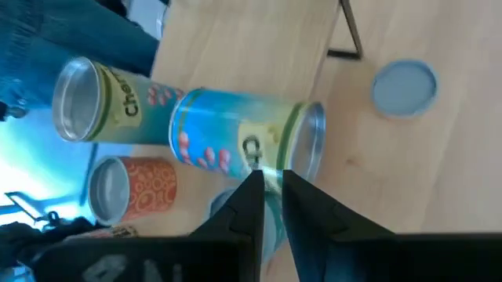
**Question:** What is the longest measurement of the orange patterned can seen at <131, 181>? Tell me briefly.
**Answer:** Maybe 8.5 cm.

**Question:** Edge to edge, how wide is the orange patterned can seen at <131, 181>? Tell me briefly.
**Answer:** 5.6 cm or so.

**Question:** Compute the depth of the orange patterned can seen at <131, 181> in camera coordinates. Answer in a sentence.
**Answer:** It's about 22.4 cm away.

